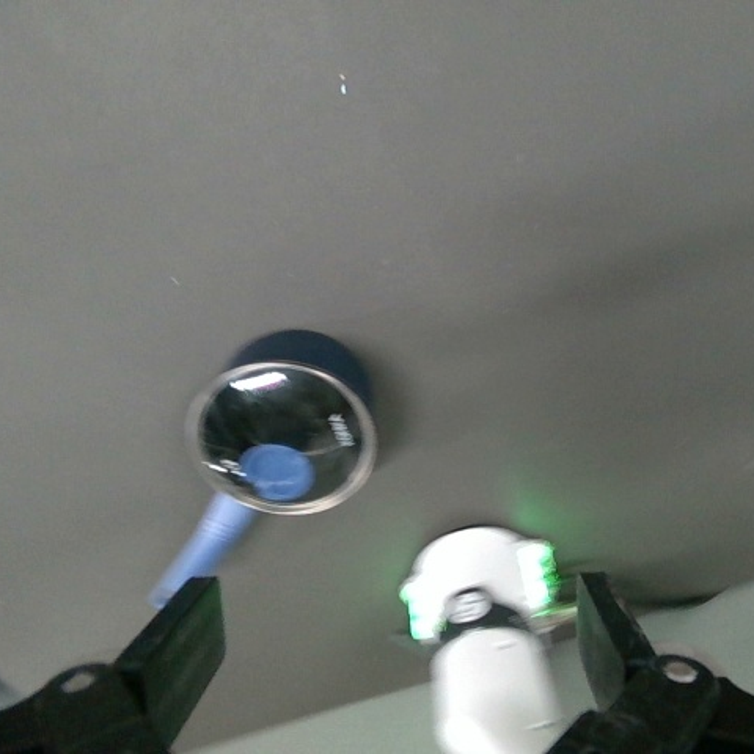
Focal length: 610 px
Which way should you move, and how far in each direction, so you point directly at the dark blue pot @ <310, 354>?
a) right by 115 millimetres, then down by 53 millimetres
b) left by 115 millimetres, then down by 53 millimetres
c) left by 115 millimetres, then up by 53 millimetres
d) right by 115 millimetres, then up by 53 millimetres
c
Looking down the gripper's axis, how far ahead of the tips is the dark blue pot @ <310, 354>?
a) 910 millimetres
b) 197 millimetres
c) 91 millimetres
d) 423 millimetres
d
